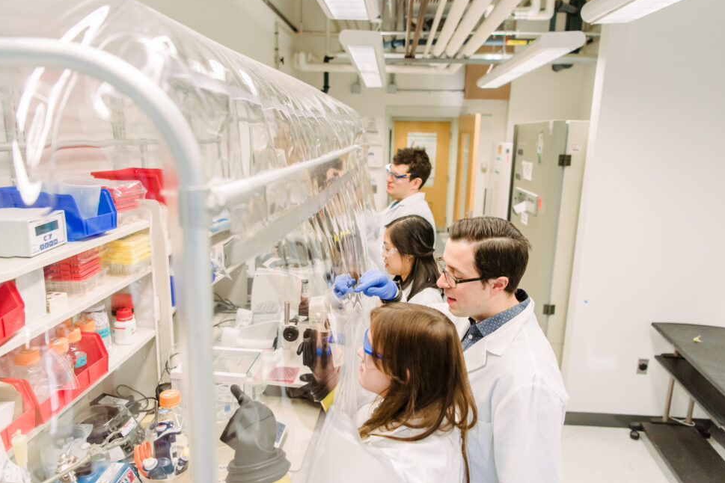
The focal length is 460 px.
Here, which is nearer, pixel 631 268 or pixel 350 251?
pixel 350 251

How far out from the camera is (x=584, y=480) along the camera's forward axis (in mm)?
2620

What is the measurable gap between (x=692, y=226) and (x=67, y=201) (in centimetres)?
320

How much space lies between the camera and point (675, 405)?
3.03 m

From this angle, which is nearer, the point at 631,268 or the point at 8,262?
the point at 8,262

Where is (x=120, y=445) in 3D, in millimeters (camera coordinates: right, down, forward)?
(-833, 701, 1569)

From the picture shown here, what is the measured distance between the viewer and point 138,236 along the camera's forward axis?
1754 mm

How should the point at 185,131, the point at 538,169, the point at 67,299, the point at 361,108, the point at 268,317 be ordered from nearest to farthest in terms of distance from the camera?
the point at 185,131
the point at 268,317
the point at 67,299
the point at 538,169
the point at 361,108

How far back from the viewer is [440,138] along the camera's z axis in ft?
21.8

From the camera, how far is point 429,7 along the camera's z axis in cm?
436

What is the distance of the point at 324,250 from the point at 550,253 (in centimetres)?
255

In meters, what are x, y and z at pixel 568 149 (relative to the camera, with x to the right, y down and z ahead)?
(1.41, -0.63, 3.14)

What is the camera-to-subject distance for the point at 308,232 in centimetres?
105

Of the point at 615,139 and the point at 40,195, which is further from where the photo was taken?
the point at 615,139

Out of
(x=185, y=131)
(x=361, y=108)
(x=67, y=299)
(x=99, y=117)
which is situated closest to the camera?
(x=185, y=131)

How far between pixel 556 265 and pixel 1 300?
3.11m

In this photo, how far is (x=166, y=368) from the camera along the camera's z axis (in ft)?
6.38

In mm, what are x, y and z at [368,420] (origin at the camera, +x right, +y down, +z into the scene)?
(15, 428, 1092)

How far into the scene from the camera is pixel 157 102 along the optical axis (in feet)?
1.50

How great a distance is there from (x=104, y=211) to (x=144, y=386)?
0.85 metres

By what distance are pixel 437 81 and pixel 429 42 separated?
230cm

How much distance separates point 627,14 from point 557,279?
5.93 feet

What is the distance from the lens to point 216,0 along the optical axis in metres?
3.02
